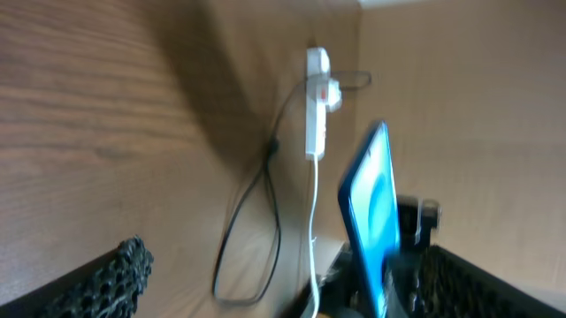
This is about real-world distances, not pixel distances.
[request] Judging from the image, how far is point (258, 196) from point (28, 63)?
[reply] 31.1 cm
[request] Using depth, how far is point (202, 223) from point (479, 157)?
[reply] 82.7 cm
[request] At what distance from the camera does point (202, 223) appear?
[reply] 32.4 cm
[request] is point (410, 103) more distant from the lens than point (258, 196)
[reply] Yes
